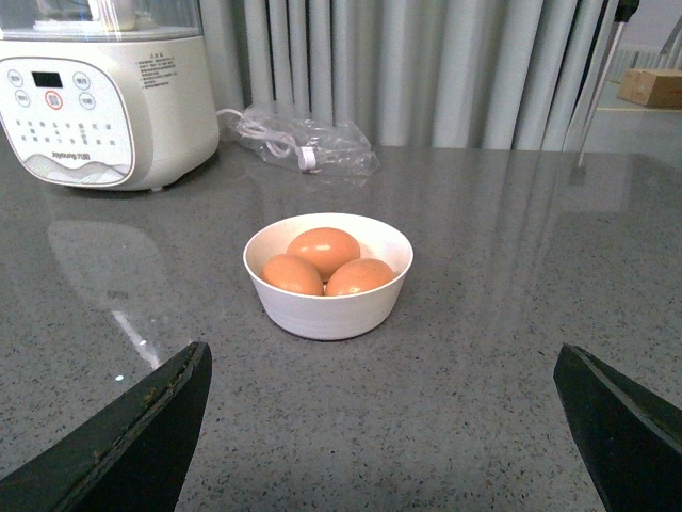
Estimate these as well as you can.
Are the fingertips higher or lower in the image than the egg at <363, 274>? lower
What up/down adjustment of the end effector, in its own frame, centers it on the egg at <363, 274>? down by 78 mm
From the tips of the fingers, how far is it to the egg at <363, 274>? 180 mm
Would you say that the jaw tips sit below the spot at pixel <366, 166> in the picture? yes
